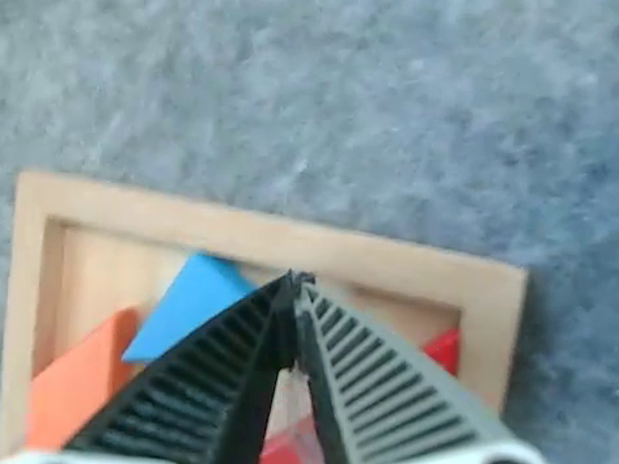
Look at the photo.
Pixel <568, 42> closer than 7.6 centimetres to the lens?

no

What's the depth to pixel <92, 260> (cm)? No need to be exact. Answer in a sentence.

Pixel <92, 260> has a depth from the camera of 15 centimetres.

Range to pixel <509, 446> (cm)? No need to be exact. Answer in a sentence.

From the viewpoint of this photo, pixel <509, 446> is 7 centimetres away.

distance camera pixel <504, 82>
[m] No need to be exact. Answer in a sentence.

The distance from the camera to pixel <504, 82> is 0.11 metres.

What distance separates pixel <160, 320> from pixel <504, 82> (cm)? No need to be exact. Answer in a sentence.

The distance from pixel <160, 320> to pixel <504, 82> is 9 centimetres.

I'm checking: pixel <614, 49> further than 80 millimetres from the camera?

yes

